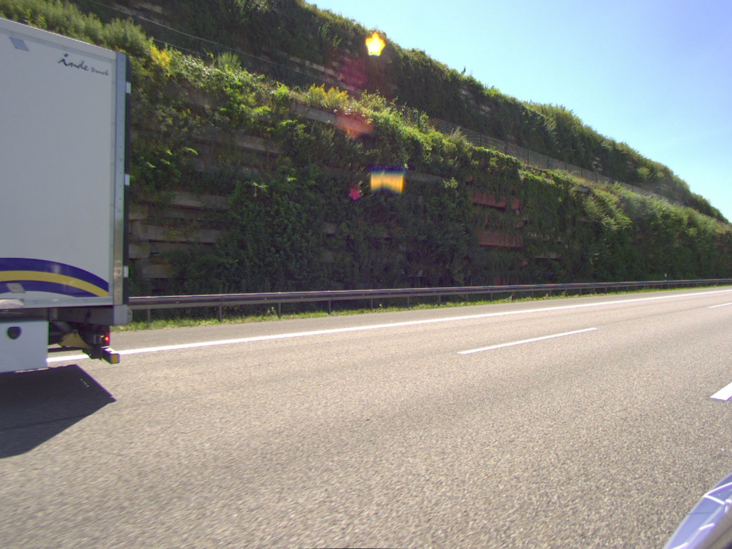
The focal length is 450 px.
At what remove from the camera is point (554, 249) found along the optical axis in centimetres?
3245

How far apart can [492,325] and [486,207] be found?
17396 millimetres

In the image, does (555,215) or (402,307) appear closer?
(402,307)

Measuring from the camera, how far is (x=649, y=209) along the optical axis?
45.7 metres

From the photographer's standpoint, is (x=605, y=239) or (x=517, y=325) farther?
(x=605, y=239)

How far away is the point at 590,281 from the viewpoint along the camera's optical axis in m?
28.7

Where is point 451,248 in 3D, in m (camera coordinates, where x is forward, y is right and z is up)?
(24.39, 4.58, 1.36)

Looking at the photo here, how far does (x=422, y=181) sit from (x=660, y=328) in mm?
14004

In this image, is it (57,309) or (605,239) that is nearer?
(57,309)

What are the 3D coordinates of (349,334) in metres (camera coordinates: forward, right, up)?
(10.32, -0.38, -1.30)

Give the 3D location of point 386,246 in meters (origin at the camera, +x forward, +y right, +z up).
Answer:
(21.67, 1.00, 1.27)

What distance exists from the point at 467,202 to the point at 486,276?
4.14m

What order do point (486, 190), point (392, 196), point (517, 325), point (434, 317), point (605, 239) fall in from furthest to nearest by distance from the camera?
point (605, 239) > point (486, 190) > point (392, 196) > point (434, 317) > point (517, 325)

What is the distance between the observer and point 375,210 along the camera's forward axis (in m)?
21.8

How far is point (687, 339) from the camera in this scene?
9.86 meters

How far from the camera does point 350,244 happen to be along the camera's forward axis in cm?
2063

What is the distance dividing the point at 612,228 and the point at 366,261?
2684cm

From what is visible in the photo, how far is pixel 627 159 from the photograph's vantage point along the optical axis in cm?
5928

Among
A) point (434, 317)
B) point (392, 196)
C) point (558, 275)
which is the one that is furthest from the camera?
point (558, 275)

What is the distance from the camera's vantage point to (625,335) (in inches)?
406

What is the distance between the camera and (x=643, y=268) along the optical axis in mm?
41981

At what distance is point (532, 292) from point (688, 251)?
35749 millimetres

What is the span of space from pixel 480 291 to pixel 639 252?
24903 millimetres
